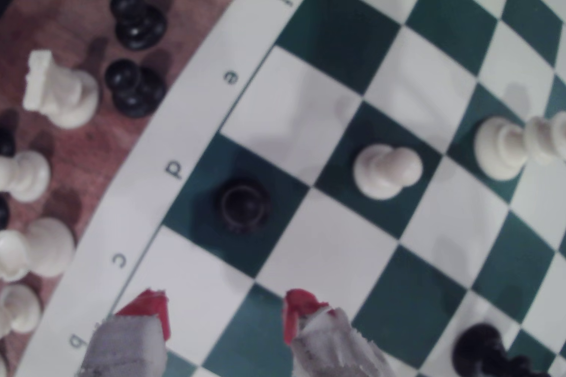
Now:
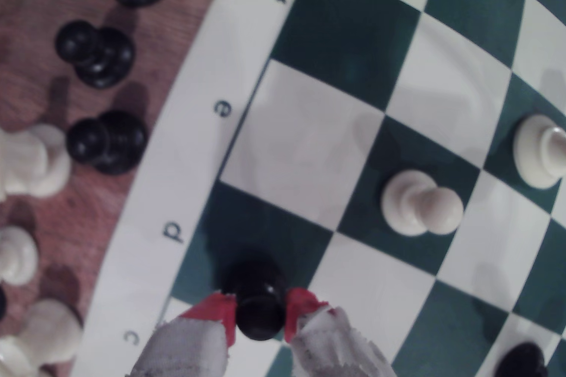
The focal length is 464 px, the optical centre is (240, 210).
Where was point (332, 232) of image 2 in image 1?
[309, 187]
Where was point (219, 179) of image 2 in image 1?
[219, 132]
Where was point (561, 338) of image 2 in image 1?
[521, 328]
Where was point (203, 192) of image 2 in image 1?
[204, 140]
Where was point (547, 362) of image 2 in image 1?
[507, 349]
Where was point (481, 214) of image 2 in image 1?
[443, 192]
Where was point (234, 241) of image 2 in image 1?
[224, 185]
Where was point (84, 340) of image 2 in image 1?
[75, 260]
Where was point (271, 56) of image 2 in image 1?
[276, 43]
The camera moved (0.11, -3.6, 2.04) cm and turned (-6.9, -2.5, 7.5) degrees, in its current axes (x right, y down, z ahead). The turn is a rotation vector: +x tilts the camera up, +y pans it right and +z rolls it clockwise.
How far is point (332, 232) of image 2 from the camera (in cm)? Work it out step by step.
Same point in image 1: (309, 187)
Lens distortion: small
Corrected for the turn = (309, 187) rotated by (6.9, 2.5, -7.5) degrees = (324, 120)
Disparity in y = 120 − 232 = -112 px
Pixels from centre = 120 − 210 = -90 px
Depth = (focal length × move down − pixels from centre × move ahead) ÷ disparity = (464 × (-3.6) − (-90) × 2.04) ÷ (-112) = (-1670.4 − (-183.6)) ÷ (-112) = -1486.8 ÷ (-112) = 13.3 cm
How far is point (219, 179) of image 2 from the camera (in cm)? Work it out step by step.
Same point in image 1: (219, 132)
Lens distortion: small
Corrected for the turn = (219, 132) rotated by (6.9, 2.5, -7.5) degrees = (225, 76)
Disparity in y = 76 − 179 = -103 px
Pixels from centre = 76 − 210 = -134 px
Depth = (focal length × move down − pixels from centre × move ahead) ÷ disparity = (464 × (-3.6) − (-134) × 2.04) ÷ (-103) = (-1670.4 − (-273.36)) ÷ (-103) = -1397.04 ÷ (-103) = 13.6 cm
